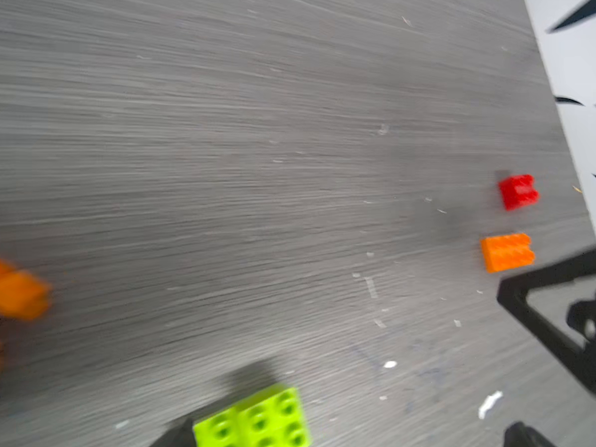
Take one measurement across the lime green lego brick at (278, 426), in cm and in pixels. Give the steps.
True size ≈ 3.3 cm
Edge pixels: (243, 438), (304, 418)
Apparent size = √((304 - 243)² + (438 - 418)²) = 64 px
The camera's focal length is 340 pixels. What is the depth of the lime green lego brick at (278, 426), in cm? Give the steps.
Depth = focal length × true size / apparent size = 340 × 3.3 / 64 = 17.5 cm
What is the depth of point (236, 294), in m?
0.212
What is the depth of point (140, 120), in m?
0.206
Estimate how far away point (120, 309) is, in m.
0.181
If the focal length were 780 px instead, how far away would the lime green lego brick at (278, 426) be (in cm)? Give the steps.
Depth = focal length × true size / apparent size = 780 × 3.3 / 64 = 40.2 cm
